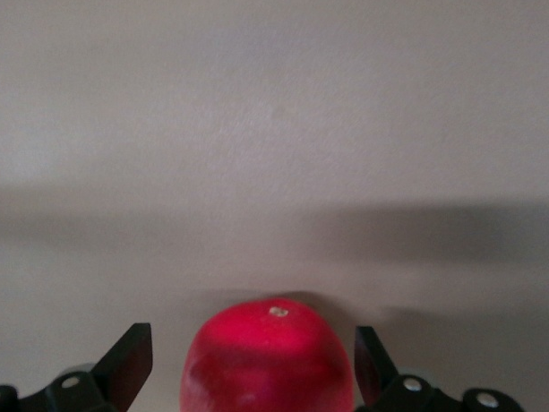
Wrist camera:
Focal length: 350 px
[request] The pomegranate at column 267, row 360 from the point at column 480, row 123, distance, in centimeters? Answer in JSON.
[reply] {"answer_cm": 14.4}
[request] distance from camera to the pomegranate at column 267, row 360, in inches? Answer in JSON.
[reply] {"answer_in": 5.5}
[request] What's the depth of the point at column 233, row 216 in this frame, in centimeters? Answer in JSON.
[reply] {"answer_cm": 19.7}
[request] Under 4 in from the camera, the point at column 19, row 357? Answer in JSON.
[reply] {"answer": false}
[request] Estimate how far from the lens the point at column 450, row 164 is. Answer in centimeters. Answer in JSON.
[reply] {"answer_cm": 16.6}
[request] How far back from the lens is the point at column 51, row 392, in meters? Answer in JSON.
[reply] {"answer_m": 0.102}
